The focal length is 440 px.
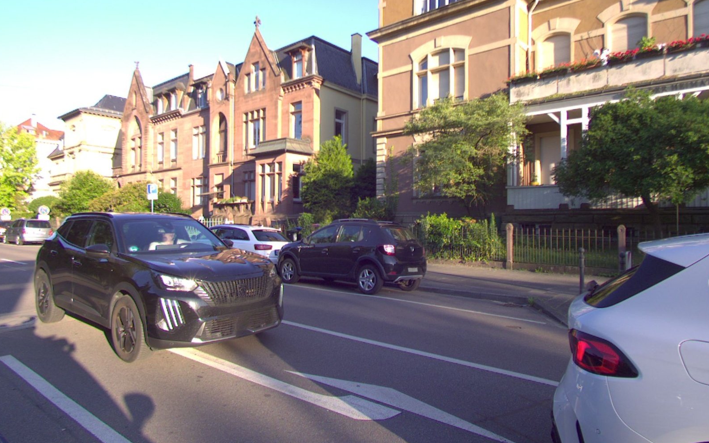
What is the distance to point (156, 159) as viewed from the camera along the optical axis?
39.3 meters

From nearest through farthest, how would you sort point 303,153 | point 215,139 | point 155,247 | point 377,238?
point 155,247
point 377,238
point 303,153
point 215,139

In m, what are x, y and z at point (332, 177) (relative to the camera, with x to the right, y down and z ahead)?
(-1.17, -2.23, 23.39)

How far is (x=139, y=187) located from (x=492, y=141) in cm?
2778

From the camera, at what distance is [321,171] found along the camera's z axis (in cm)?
2341

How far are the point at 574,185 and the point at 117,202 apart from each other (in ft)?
102

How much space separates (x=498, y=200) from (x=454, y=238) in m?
4.67

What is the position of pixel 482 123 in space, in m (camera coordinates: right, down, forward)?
(4.11, -3.08, 14.36)

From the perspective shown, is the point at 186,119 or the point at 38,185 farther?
the point at 38,185

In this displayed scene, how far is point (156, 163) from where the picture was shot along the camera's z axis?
129 ft

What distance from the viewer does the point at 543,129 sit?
61.6ft

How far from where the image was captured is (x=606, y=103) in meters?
13.3

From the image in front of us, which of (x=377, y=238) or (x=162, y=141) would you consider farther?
(x=162, y=141)

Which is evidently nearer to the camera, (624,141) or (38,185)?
(624,141)

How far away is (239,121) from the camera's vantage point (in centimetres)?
3124

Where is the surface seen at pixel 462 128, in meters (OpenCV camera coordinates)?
(3.97, -3.35, 16.48)

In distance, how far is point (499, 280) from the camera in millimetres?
11795

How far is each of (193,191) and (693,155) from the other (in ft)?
108

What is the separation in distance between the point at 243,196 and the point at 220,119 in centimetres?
636

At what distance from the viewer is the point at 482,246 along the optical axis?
14168 mm

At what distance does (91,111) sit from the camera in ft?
163

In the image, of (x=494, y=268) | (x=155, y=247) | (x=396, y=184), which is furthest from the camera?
(x=396, y=184)

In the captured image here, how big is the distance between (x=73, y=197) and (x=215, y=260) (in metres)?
38.1
